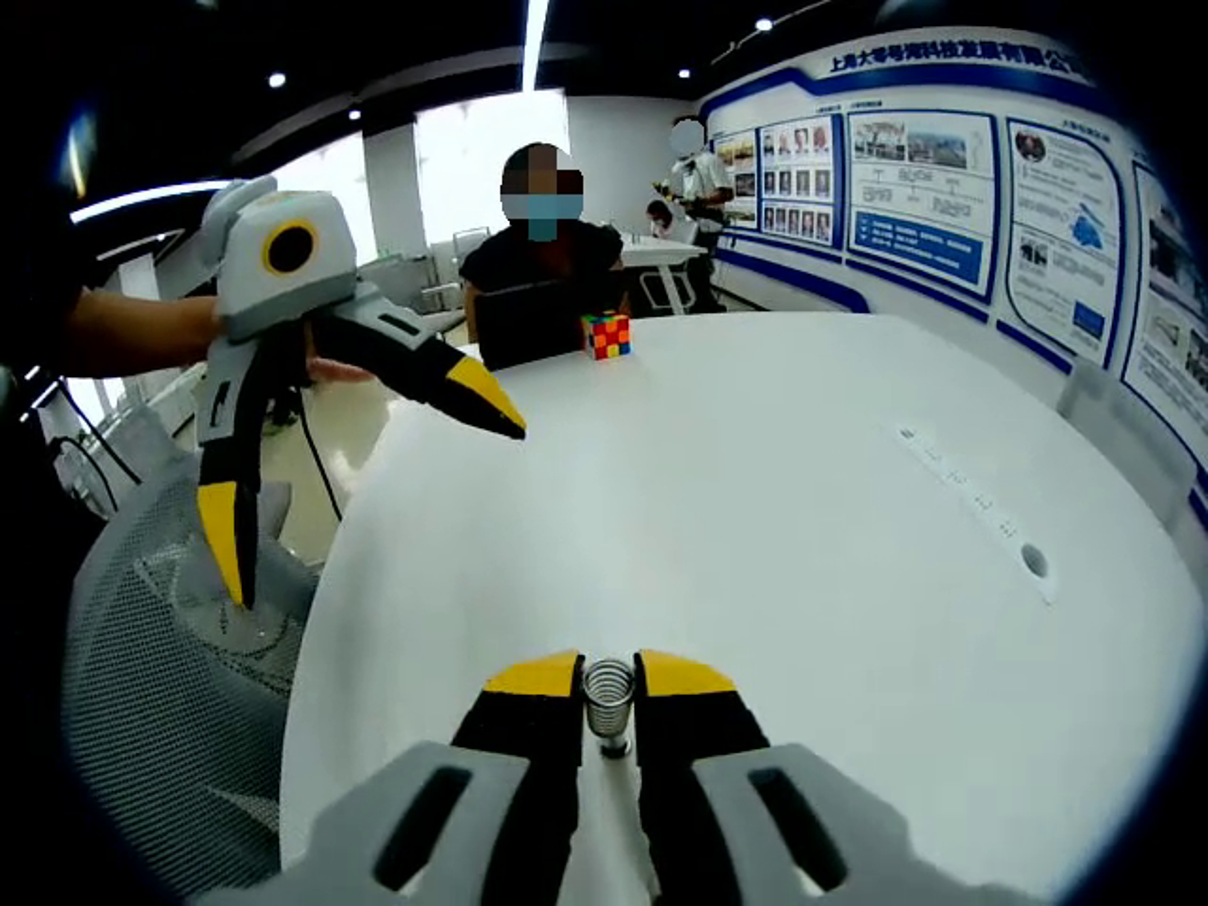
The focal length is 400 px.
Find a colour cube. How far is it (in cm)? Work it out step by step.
Location: (606, 331)
Opposite edges: (584, 338), (629, 332)
Span in the image = sqrt((629 - 584)^2 + (338 - 332)^2) = 45 px
True span ≈ 6.4 cm
Depth = focal length * true span / span in the image = 400 * 6.4 / 45 = 56.9 cm
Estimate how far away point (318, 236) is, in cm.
12.1
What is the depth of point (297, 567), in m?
0.24
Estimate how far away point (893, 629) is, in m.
0.19
